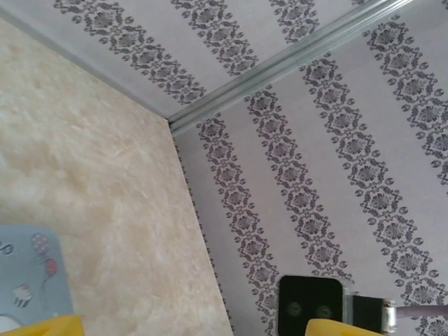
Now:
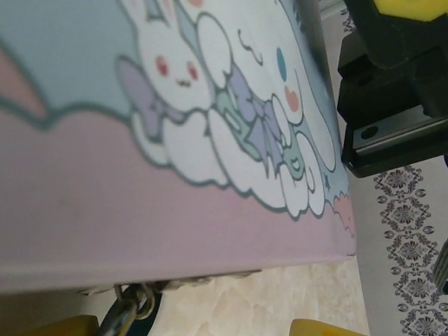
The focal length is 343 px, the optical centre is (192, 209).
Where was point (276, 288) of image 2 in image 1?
out of view
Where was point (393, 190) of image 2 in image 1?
[251, 257]
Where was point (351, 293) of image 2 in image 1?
out of view
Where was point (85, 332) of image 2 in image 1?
on the gripper
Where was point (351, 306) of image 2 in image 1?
out of view
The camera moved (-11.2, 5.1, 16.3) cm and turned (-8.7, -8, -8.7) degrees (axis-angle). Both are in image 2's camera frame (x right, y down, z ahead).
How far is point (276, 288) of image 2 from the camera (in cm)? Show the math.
Match in image 1: out of view, so can't triangulate
Depth by eye ~ 24.4 cm
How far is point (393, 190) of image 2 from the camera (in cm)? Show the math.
Match in image 1: (251, 257)
Lens distortion: small
With the camera's turn undone = (251, 257) rotated by (8.7, 8, 8.7) degrees = (296, 218)
Disparity in x = 296 - 393 = -97 px
Pixels from centre = 296 - 192 = 104 px
Depth = (focal length * move right - pixels from centre * move ahead) / disparity = (343 * (-11.2) - 104 * 16.3) / (-97) = (-3841.6 - 1695.2) / (-97) = -5536.8 / (-97) = 57.1 cm
